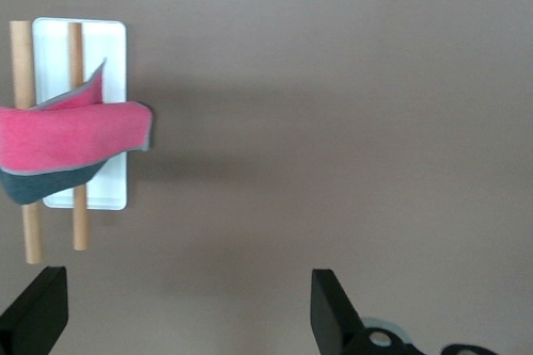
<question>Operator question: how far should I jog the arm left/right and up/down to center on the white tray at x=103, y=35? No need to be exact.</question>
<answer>Translate 12 centimetres left and 13 centimetres up.</answer>
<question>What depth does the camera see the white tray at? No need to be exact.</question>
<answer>Roughly 49 centimetres from the viewpoint.</answer>
